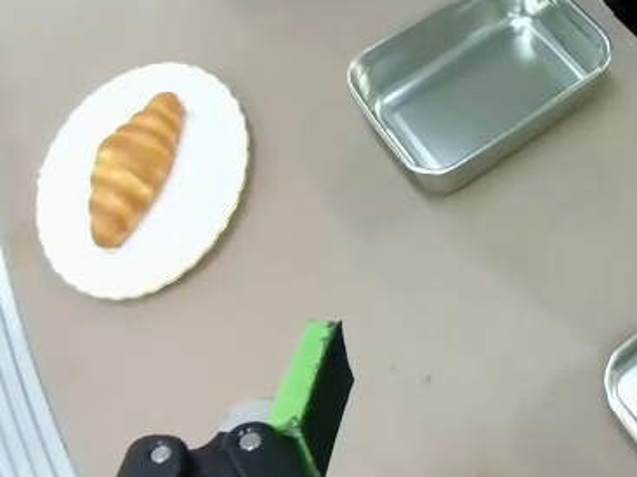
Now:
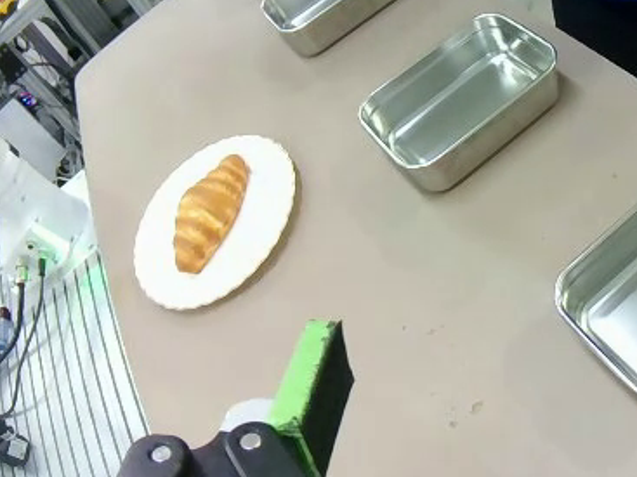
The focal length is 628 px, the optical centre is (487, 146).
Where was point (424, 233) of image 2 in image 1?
[419, 244]
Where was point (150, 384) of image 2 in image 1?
[63, 385]
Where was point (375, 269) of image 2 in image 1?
[356, 283]
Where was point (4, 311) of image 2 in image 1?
out of view
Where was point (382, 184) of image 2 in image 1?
[364, 166]
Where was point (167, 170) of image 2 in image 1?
[79, 91]
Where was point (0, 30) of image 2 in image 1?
out of view
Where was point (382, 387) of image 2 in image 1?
[367, 439]
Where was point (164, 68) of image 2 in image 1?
out of view
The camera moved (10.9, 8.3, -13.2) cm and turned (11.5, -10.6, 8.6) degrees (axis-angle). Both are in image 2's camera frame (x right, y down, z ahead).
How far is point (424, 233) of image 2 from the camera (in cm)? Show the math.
Same point in image 1: (419, 244)
Lens distortion: small
Corrected for the turn = (419, 244) rotated by (-11.5, 10.6, -8.6) degrees = (561, 380)
Disparity in y = 380 - 233 = 147 px
Pixels from centre = 380 - 146 = 234 px
Depth = (focal length * move down - pixels from centre * move ahead) / disparity = (628 * 8.3 - 234 * (-13.2)) / 147 = (5212.4 - (-3088.8)) / 147 = 8301.2 / 147 = 56.5 cm
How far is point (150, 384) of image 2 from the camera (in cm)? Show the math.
Same point in image 1: (63, 385)
Lens distortion: too large to triangulate
Depth: about 54.2 cm
